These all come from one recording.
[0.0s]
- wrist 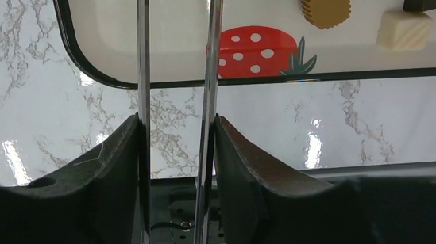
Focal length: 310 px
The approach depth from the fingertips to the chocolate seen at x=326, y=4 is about 8 cm.
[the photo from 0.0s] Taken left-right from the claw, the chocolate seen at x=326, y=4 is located 10 cm right.
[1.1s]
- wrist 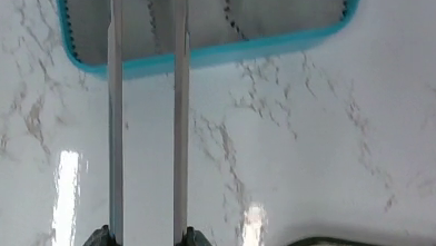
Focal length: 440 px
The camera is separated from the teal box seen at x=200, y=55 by 27 cm.
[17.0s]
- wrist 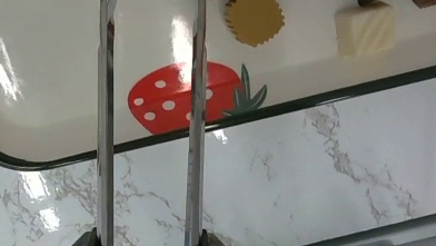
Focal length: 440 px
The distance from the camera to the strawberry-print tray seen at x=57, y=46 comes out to 25 cm.
